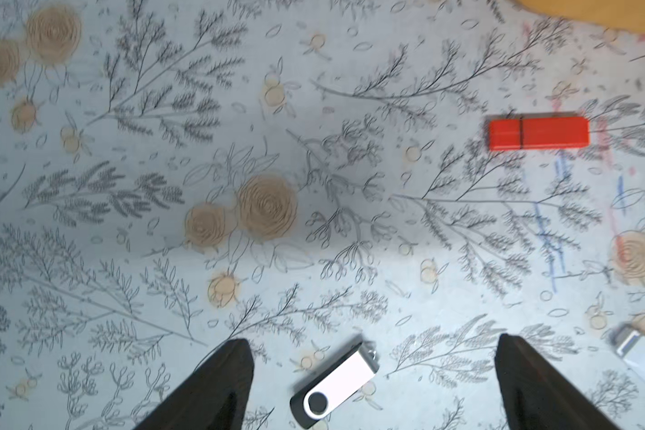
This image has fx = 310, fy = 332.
Query: What distance separates the black-and-silver swivel drive from the camera (m)? Return JSON.
Result: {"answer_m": 0.178}
Query: Before approaching the black-and-silver swivel drive, how far must I move horizontally and vertically to be lined up (m)? Return JSON. Count right and up as positive.
Result: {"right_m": -0.019, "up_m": -0.090}
